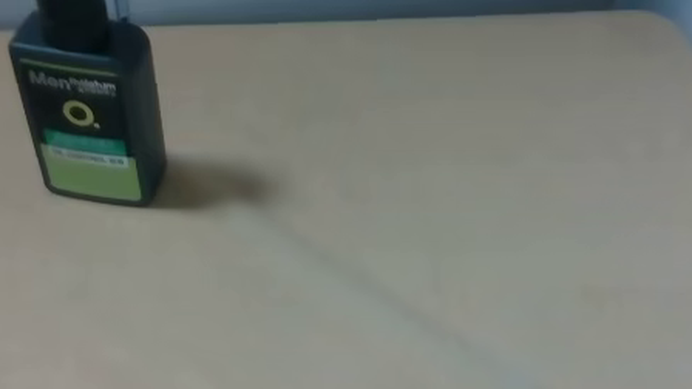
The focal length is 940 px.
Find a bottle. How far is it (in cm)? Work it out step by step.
Pixel: (84, 67)
Opposite edges: (20, 87), (152, 67)
Span in the image = √((152 - 20)² + (87 - 67)²) = 134 px
Real span ≈ 6.7 cm
Distance = focal length × real span / span in the image = 940 × 6.7 / 134 = 47.0 cm
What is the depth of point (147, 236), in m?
0.521
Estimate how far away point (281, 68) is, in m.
0.642
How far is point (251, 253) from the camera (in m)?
0.519
